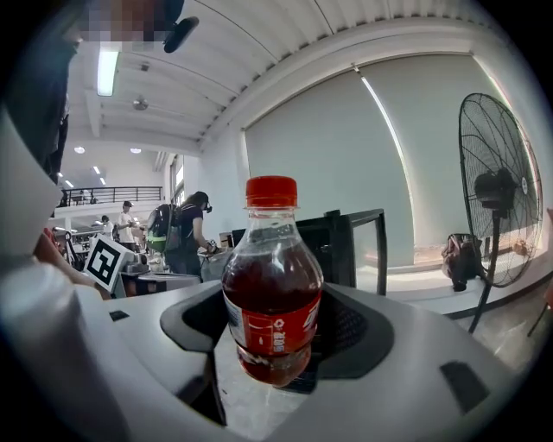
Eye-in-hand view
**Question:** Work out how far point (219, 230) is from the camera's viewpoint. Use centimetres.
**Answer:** The depth is 211.9 cm.

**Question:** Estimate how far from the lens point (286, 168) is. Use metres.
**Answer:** 1.492 m or so.

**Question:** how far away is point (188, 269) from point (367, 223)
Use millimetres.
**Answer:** Best guess: 1386 mm.

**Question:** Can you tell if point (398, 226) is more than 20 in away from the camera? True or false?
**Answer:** True.

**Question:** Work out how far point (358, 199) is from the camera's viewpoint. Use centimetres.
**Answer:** Somewhere near 107.9 cm.

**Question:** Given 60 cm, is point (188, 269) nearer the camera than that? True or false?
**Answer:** False.

